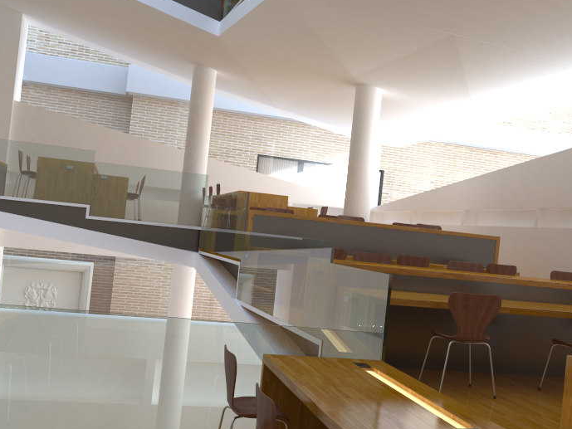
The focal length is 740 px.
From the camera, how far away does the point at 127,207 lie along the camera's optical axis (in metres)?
10.6

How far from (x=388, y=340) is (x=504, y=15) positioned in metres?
3.67

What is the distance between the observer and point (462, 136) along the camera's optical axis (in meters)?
12.4

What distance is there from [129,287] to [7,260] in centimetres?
239

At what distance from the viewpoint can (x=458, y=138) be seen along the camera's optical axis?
41.2 ft

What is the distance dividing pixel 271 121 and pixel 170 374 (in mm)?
11824

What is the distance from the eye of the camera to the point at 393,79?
10.9 meters

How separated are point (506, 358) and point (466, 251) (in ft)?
10.4

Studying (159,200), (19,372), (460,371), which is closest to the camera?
(19,372)

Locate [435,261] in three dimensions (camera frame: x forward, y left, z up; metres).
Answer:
(8.91, -1.83, -0.58)

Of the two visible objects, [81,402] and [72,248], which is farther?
[72,248]

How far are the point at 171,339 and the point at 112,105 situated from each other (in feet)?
37.7

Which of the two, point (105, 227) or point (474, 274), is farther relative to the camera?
point (105, 227)

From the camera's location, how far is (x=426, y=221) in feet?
45.2

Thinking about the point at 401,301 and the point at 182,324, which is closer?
the point at 182,324

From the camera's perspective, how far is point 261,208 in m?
10.0

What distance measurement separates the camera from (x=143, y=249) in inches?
420

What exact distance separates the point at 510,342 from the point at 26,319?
375 centimetres

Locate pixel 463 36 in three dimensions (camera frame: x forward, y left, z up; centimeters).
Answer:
(821, -200, 200)

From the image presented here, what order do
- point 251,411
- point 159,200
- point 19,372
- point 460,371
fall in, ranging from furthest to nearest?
point 159,200 > point 460,371 > point 19,372 > point 251,411

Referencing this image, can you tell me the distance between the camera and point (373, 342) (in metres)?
4.61

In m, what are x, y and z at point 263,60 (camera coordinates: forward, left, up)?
(11.70, 0.35, 2.44)

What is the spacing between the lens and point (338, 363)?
4.35 meters
